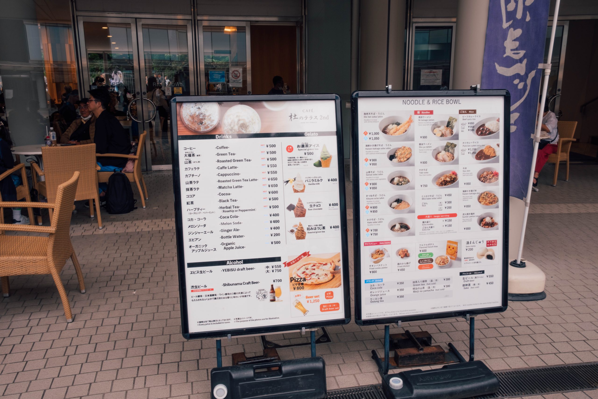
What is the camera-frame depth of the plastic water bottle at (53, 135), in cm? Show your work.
Edges: (50, 127), (55, 145)
Physical size parallel to the image plane ≈ 26.0 cm
Apparent size = √((55 − 50)² + (145 − 127)²) = 19 px
Focal length ≈ 470 px
Distance = focal length × physical size / apparent size = 470 × 26.0 / 19 = 643.2 cm
